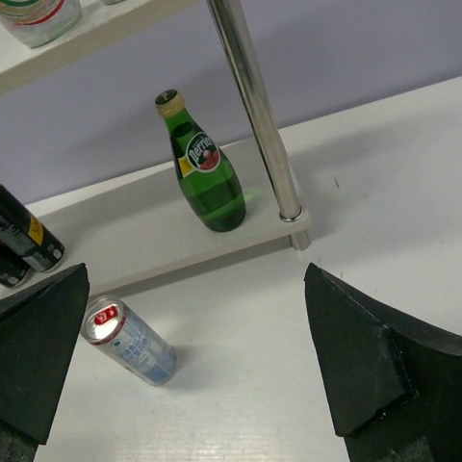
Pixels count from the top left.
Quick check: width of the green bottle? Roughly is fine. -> 0.06 metres.
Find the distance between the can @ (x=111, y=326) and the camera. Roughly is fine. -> 0.37 metres.
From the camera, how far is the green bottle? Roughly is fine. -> 0.42 metres.
